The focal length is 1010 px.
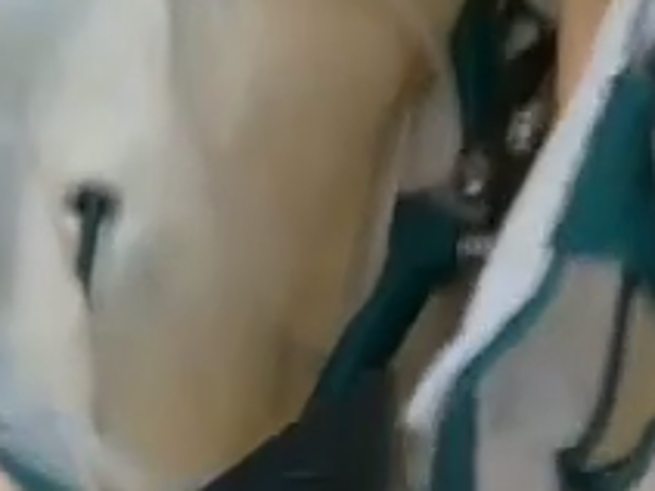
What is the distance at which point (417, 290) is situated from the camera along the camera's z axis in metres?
0.24

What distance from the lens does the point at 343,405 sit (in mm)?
95

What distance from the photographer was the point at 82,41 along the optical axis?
0.19 m

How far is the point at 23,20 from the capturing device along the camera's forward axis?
0.602 ft

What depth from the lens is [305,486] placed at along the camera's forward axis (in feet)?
0.25

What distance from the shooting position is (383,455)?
0.09m
